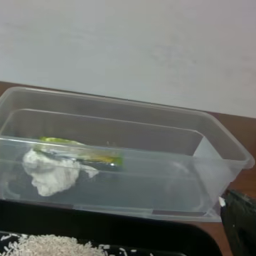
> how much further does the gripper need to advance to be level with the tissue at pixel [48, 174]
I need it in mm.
approx. 142 mm
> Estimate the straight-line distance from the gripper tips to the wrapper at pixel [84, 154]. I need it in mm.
approx. 153 mm
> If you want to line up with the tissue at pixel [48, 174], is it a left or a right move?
left
